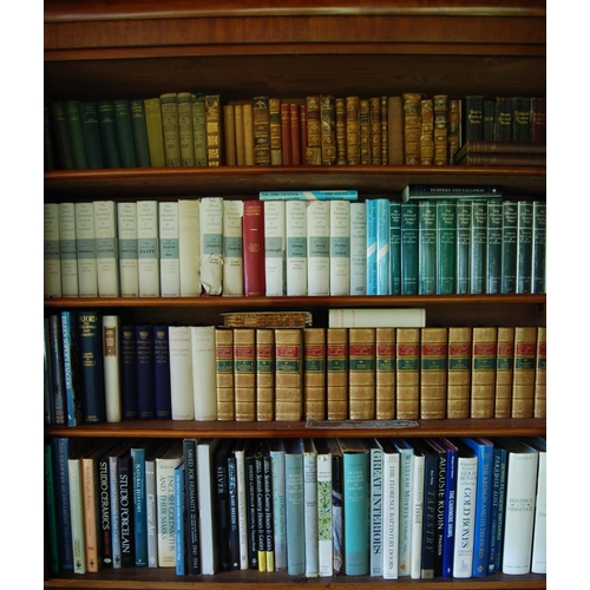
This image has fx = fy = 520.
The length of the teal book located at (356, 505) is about 0.3 m.
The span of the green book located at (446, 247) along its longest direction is 0.2 m.
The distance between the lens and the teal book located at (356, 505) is 1.2 m.
